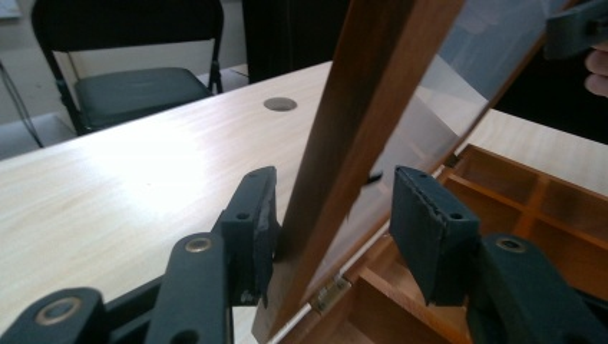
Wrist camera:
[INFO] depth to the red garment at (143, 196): not visible
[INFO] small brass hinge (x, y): (329, 293)
